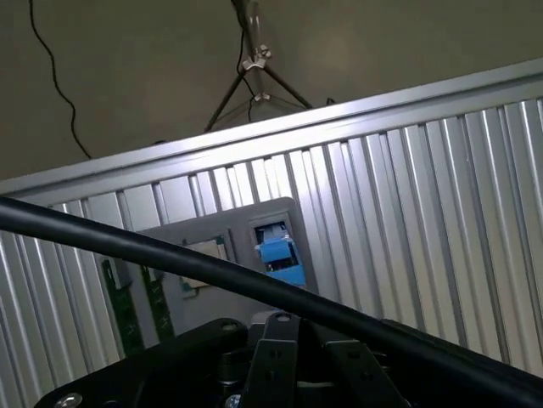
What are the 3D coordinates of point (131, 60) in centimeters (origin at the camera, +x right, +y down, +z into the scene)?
(-51.0, -53.4, 120.4)

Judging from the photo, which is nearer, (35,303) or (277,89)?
(35,303)

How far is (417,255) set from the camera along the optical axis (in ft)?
1.128

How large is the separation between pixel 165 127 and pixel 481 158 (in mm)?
1076

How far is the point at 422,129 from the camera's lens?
1.127 feet

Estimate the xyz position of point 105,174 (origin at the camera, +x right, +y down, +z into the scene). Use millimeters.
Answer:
(-175, -35, 350)

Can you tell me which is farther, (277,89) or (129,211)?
(277,89)

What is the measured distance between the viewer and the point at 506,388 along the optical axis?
0.077 m

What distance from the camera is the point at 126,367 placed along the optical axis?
8.4 cm

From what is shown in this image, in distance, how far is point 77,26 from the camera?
1.207 metres

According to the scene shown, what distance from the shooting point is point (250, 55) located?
816 millimetres

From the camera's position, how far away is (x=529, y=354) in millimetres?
344

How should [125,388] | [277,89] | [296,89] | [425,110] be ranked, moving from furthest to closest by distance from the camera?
[296,89], [277,89], [425,110], [125,388]

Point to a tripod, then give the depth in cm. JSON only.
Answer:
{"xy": [254, 65], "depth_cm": 82.3}

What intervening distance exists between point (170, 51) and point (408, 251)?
1169 millimetres

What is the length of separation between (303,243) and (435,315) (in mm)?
158

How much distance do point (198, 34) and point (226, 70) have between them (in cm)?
16.8

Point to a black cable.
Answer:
(170, 255)

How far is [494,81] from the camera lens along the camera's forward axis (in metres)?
0.331
